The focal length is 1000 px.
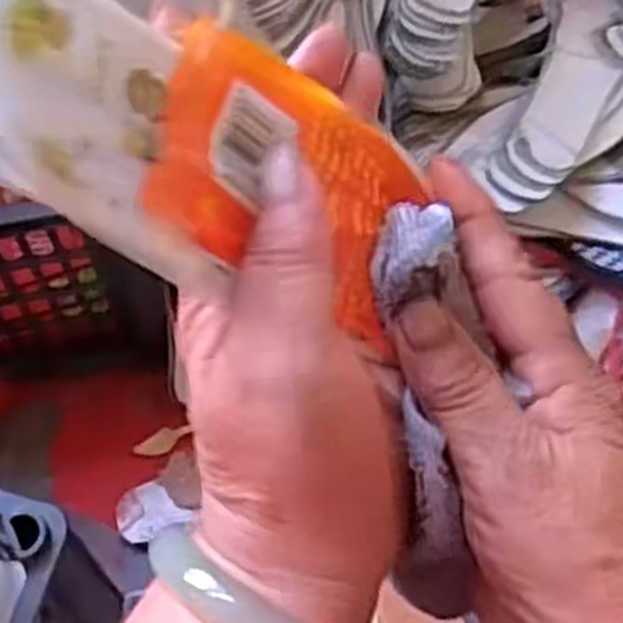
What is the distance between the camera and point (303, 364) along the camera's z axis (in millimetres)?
234

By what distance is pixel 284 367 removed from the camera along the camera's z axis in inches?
9.21

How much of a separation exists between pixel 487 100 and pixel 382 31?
0.368ft

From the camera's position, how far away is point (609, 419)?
0.276 m

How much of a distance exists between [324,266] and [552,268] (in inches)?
24.57

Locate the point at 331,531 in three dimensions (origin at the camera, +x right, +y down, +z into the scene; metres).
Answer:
(0.005, 0.055, 0.251)

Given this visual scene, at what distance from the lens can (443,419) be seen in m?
0.273

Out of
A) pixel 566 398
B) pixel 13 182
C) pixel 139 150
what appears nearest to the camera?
pixel 13 182

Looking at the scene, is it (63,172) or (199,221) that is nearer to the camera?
(63,172)

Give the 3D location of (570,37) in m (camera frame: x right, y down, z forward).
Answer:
(0.213, -0.227, 0.840)

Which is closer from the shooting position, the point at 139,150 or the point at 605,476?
the point at 139,150

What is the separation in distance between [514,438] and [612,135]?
617 mm

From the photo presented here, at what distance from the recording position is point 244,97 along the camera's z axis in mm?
256

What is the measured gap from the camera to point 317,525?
0.247 meters

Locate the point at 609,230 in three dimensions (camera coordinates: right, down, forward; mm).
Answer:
(236, -65, 811)

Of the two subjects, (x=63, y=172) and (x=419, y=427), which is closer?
(x=63, y=172)

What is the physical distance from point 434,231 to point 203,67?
7.5cm

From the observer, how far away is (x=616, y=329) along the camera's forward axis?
80.8cm

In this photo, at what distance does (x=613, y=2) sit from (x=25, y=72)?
0.770 meters

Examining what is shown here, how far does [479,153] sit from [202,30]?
0.572 metres

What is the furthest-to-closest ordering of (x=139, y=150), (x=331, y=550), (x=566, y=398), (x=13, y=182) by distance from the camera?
(x=566, y=398) > (x=331, y=550) > (x=139, y=150) > (x=13, y=182)

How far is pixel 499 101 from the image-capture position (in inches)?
33.86

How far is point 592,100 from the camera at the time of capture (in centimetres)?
81.9
